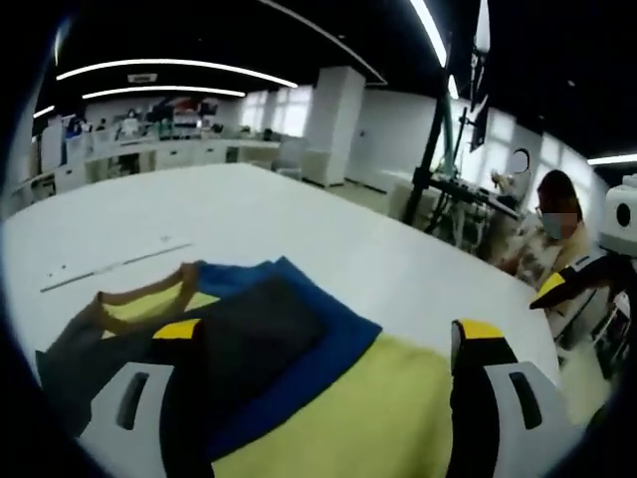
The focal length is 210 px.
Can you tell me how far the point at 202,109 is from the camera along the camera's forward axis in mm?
3830

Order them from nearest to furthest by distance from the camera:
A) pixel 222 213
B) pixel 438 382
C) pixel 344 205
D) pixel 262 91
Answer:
pixel 438 382 → pixel 222 213 → pixel 344 205 → pixel 262 91

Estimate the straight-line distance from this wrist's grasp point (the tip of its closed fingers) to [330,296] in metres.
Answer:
0.090

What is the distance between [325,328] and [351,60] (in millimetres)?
4596

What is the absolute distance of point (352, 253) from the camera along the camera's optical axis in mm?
326

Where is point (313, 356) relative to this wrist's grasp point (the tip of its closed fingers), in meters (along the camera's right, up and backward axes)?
(-0.009, -0.046, -0.024)

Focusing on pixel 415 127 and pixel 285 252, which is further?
pixel 415 127

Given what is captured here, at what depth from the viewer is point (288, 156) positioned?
6.967 ft

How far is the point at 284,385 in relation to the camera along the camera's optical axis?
0.392ft

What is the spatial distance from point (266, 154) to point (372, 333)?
3056 mm

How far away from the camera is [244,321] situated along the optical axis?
163 mm

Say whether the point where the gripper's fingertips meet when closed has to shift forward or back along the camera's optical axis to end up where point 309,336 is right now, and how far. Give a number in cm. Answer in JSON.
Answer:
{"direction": "forward", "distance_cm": 3.9}

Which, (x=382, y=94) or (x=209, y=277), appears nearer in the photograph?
(x=209, y=277)

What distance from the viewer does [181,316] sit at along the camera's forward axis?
147mm

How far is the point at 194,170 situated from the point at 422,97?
478.3cm

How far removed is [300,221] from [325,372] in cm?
29.9

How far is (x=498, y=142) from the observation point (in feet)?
9.392

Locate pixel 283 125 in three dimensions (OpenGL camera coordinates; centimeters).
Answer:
(-112.5, 276.7, -483.2)

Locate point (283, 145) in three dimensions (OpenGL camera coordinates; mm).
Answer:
(-479, 962, -2132)

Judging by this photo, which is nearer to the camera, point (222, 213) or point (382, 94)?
point (222, 213)

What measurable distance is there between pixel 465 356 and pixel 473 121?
1.722 meters

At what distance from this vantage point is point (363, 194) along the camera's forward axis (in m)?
4.110

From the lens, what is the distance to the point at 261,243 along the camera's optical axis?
299 millimetres

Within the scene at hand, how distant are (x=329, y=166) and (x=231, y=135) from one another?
2483 mm

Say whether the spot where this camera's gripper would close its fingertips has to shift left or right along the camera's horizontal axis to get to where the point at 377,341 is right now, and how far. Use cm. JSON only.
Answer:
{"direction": "right", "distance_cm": 4.9}

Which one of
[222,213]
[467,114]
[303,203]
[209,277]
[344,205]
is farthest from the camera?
[467,114]

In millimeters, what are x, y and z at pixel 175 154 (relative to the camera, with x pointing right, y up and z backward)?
(-1449, 759, -1535)
